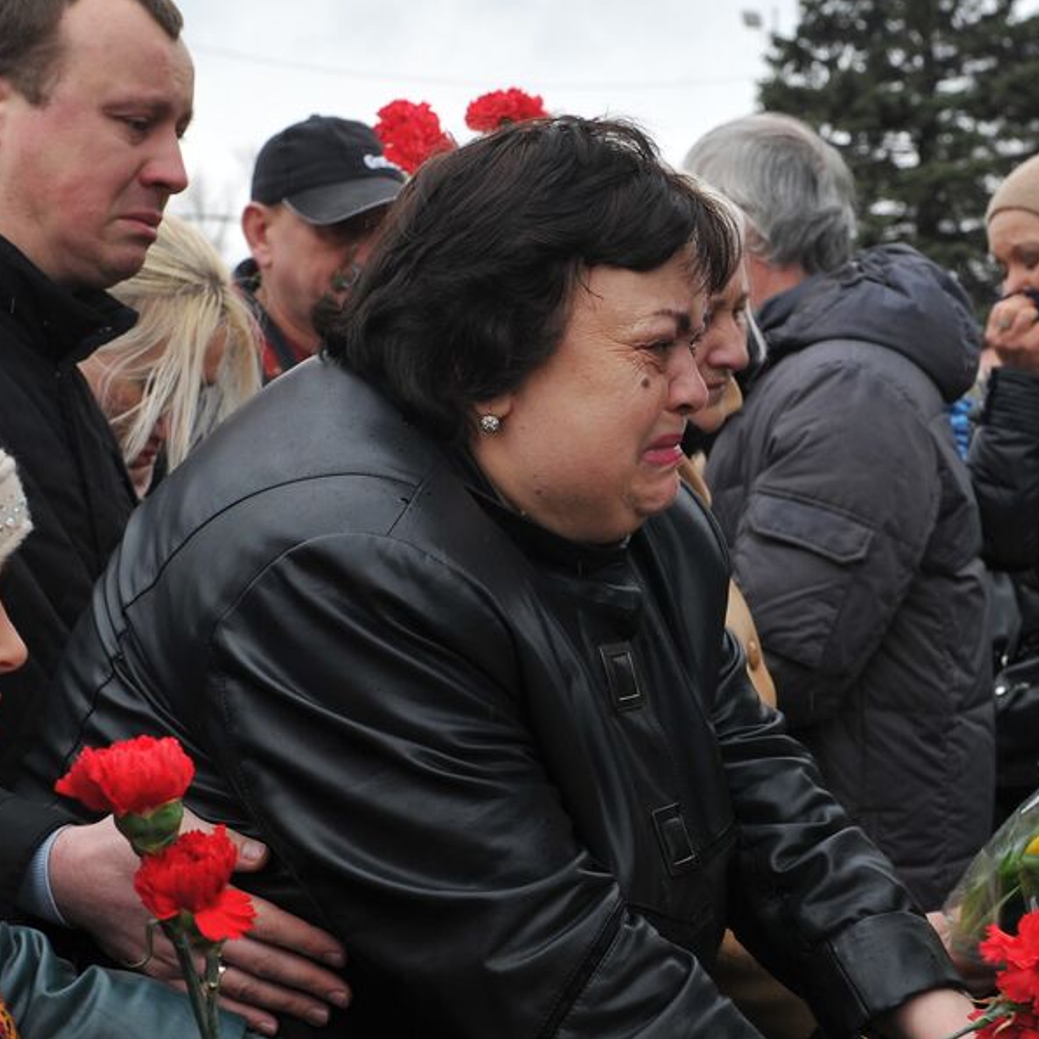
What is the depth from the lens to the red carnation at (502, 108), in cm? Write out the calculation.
Edge pixels: (464, 121), (543, 99)
True size parallel to the image plane: about 10.0 cm
Size in pixels = sqrt((543 - 464)^2 + (121 - 99)^2) = 82 px
Focal length: about 2020 px
Distance = focal length * true size / size in pixels = 2020 * 10.0 / 82 = 246.3 cm
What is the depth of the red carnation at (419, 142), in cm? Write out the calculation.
Edge pixels: (390, 101), (428, 161)
True size parallel to the image plane: about 9.0 cm
Size in pixels = sqrt((428 - 390)^2 + (161 - 101)^2) = 71 px
Distance = focal length * true size / size in pixels = 2020 * 9.0 / 71 = 256.1 cm
